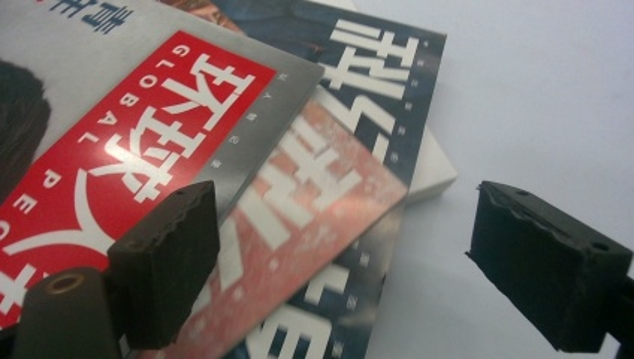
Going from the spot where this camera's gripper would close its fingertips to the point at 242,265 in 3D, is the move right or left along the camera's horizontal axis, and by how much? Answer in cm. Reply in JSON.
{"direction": "left", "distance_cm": 3.1}

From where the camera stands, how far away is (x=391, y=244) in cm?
11.2

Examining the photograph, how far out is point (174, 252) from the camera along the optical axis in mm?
67

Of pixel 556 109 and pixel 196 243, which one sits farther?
pixel 556 109

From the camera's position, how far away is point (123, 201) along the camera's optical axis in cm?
10.6

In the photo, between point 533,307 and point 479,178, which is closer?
point 533,307

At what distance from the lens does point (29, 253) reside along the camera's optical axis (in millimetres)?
97

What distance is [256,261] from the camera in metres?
0.100

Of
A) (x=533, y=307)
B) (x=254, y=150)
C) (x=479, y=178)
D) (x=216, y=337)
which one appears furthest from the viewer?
(x=479, y=178)

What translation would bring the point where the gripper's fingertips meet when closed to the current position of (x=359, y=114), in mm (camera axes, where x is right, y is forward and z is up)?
(9, 22, 33)

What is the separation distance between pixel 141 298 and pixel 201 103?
0.082 m

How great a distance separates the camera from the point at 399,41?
6.06 inches

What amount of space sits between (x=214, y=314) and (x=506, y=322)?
107 millimetres

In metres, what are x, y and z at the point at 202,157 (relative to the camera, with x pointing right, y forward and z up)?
(-0.040, 0.114, 0.007)

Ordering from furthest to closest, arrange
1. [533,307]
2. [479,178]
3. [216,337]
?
[479,178] > [216,337] > [533,307]

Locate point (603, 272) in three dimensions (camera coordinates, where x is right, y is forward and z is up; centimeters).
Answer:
(5.1, 5.7, -1.7)

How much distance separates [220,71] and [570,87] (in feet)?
0.606

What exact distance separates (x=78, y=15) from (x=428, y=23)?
0.603 ft

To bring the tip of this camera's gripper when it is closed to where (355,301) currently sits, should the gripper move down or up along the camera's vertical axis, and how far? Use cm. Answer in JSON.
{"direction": "down", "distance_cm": 3.3}

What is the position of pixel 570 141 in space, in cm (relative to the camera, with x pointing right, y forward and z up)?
(12.7, 16.1, 1.9)

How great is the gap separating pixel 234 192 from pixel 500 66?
166 mm

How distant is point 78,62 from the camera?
0.132 meters

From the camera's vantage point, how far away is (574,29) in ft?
0.650

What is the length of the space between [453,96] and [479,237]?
0.108 meters

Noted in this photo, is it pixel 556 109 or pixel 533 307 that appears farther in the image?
pixel 556 109

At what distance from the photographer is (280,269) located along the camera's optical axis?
0.327 feet

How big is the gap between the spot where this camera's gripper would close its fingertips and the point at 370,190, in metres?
0.010
